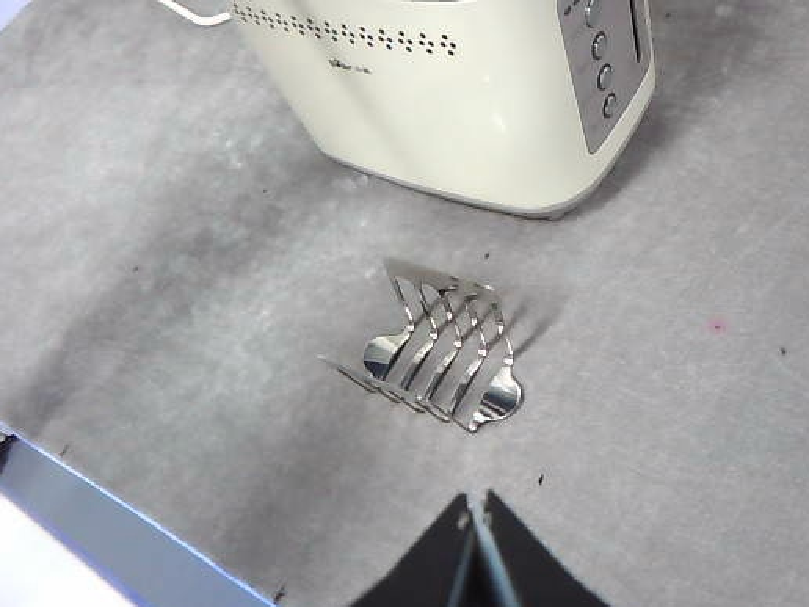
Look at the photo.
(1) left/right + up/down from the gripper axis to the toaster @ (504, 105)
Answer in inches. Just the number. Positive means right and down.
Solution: (0.6, -2.7)
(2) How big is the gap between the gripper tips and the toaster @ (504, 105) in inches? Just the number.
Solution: 12.1
